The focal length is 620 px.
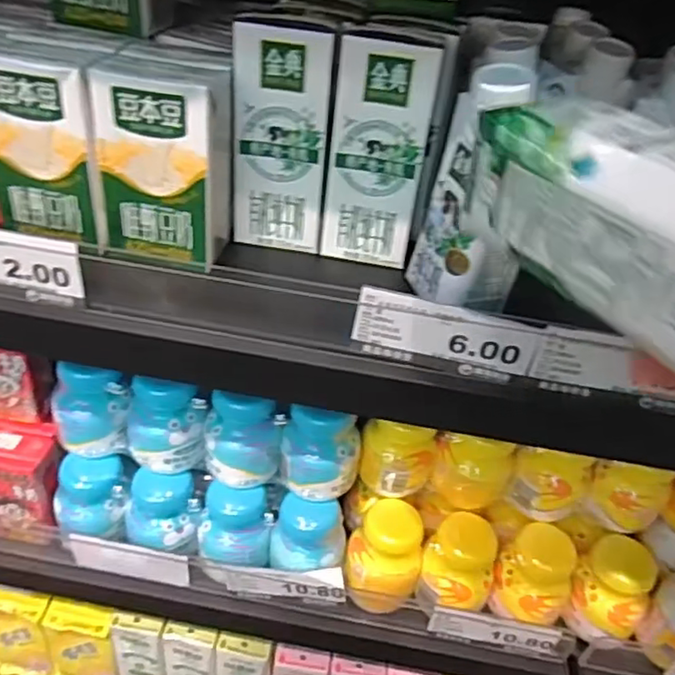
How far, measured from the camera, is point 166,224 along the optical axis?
359mm

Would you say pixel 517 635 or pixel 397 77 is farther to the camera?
pixel 517 635

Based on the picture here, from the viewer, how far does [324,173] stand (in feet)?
1.220

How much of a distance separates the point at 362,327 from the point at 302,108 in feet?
0.442

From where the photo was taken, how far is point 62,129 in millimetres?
334

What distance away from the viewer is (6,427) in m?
0.479

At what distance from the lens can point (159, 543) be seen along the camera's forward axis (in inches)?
18.19

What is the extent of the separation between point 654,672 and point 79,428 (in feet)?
1.506

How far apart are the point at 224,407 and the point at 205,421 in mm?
33

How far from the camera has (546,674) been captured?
465mm

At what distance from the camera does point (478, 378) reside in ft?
1.055

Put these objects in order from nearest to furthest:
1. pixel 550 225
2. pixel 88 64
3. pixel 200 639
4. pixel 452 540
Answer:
pixel 550 225
pixel 88 64
pixel 452 540
pixel 200 639

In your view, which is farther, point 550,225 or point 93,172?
point 93,172

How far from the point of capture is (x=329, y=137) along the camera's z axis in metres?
0.359

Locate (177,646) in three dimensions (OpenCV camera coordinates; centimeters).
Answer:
(-14.5, 28.1, 56.4)

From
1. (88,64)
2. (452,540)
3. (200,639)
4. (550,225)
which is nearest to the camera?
(550,225)

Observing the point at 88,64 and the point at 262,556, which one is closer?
the point at 88,64

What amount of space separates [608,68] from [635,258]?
270 mm

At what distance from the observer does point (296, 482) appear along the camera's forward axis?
0.444 meters

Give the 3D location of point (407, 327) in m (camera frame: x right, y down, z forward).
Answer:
(0.035, -0.005, 0.311)

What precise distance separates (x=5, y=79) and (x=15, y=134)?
0.028 metres

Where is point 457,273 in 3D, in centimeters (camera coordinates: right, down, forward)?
(6.4, -3.4, 32.8)

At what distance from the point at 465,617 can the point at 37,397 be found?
354 mm
